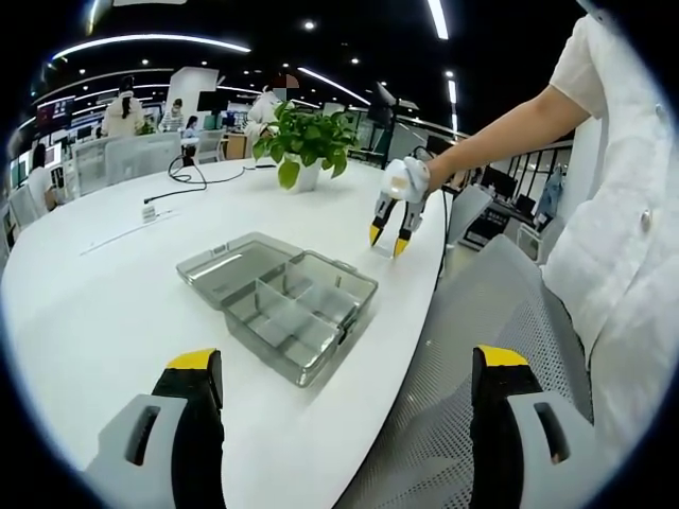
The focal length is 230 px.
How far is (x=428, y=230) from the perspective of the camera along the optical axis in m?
0.681

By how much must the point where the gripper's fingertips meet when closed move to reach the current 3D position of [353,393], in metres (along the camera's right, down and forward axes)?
(0.005, 0.084, 0.079)

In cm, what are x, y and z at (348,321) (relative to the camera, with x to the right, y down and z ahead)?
(0.4, 7.2, 22.7)

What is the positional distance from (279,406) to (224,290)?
0.151 meters

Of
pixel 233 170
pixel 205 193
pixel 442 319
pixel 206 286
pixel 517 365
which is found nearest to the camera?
pixel 517 365

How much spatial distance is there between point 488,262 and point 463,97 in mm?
5142

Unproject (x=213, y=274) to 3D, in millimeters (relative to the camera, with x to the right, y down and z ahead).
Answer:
(-178, 28, 266)

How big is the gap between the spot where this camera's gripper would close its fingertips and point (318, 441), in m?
0.113

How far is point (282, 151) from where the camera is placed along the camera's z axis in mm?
648

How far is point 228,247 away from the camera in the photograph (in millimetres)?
325

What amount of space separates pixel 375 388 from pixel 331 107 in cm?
604.8

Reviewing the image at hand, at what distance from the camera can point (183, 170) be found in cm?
80.7

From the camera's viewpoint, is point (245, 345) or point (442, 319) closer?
point (245, 345)

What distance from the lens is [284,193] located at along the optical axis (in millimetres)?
707

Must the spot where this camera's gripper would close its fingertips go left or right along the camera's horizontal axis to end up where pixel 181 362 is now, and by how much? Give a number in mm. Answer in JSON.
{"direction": "left", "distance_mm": 76}

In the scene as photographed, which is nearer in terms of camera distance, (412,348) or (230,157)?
(412,348)

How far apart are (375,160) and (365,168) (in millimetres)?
507

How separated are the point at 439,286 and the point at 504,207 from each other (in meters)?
2.744

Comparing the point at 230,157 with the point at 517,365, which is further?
the point at 230,157

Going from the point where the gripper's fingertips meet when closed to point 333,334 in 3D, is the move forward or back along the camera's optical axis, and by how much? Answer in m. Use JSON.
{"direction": "forward", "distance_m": 0.088}

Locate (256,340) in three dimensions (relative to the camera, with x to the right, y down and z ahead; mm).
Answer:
(-81, 80, 182)

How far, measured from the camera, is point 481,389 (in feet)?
0.231

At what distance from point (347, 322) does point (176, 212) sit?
1.688 ft

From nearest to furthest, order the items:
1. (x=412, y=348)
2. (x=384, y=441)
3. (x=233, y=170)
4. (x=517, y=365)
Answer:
(x=517, y=365) < (x=384, y=441) < (x=412, y=348) < (x=233, y=170)

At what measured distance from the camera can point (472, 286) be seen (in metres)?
0.295

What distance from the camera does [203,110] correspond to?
8.347ft

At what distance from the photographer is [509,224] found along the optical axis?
228.5cm
